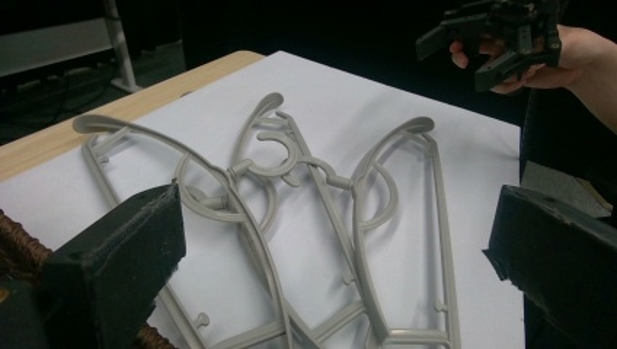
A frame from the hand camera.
| depth of pixel (258, 208) | 34.2 cm. |
| estimated depth of pixel (259, 173) | 34.0 cm. |
| depth to pixel (313, 242) | 31.7 cm. |
| pixel (457, 19) depth | 36.1 cm. |
| larger camera distance pixel (159, 69) or pixel (128, 179) | Pixel (159, 69). |
